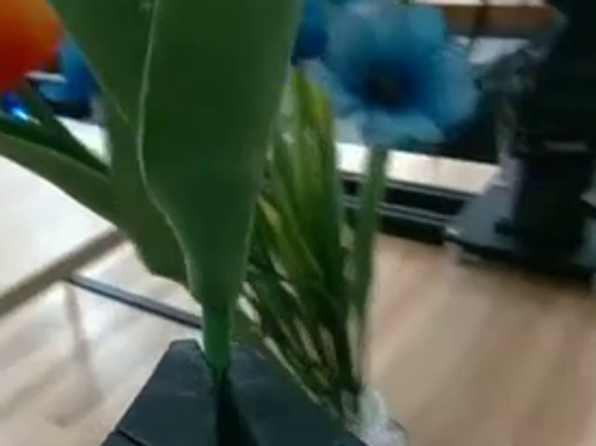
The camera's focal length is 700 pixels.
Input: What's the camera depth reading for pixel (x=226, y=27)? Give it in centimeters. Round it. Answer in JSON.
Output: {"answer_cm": 8}
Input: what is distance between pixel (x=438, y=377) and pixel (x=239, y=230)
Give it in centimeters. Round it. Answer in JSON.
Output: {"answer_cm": 41}
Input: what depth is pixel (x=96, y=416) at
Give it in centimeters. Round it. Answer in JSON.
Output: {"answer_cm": 43}
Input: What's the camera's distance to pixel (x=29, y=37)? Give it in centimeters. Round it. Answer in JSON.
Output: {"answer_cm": 13}
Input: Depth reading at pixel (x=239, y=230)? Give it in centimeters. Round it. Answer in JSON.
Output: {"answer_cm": 9}
